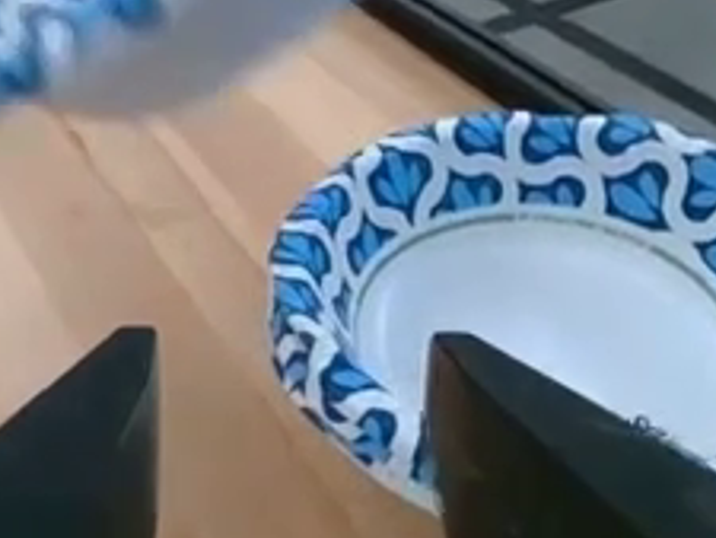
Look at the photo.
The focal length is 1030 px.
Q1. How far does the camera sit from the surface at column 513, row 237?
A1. ~39.9 cm

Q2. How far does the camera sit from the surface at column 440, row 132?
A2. ~39.9 cm

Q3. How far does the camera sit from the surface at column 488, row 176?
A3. ~40.2 cm

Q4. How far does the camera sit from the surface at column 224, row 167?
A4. ~47.8 cm

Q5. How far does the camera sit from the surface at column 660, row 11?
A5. ~243.2 cm

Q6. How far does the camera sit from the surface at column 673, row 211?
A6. ~39.9 cm

